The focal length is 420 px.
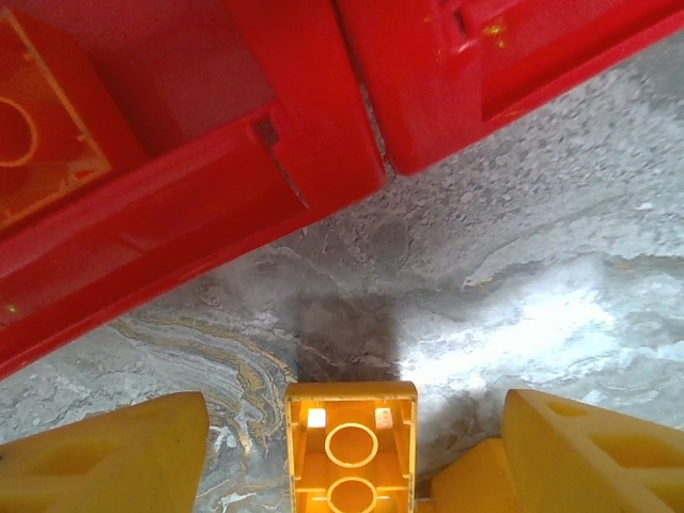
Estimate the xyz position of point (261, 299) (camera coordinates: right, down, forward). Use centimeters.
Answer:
(-2.4, 1.2, 11.7)

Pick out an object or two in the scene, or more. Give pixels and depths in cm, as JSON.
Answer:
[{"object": "tray", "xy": [214, 203], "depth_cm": 6.8}, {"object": "yellow brick", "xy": [351, 449], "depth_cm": 10.5}]

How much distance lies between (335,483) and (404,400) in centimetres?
2.9

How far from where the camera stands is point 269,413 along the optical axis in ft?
0.41

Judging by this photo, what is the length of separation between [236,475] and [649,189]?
0.15m

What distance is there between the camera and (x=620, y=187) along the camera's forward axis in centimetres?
11.0

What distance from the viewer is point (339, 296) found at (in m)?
0.12

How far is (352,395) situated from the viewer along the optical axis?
0.10 m

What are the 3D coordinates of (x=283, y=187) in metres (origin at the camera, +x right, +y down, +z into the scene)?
(-0.011, -0.012, 0.070)

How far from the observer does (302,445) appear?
0.364 ft

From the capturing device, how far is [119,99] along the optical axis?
9.6 cm

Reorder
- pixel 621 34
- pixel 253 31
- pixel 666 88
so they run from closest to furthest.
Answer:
pixel 253 31
pixel 621 34
pixel 666 88

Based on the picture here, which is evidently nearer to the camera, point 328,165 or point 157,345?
point 328,165

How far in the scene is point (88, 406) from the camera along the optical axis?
0.12 m

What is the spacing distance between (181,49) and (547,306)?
0.379 feet

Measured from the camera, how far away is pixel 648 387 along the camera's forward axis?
126mm

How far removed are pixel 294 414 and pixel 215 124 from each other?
7.3 cm

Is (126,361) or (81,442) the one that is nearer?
(81,442)
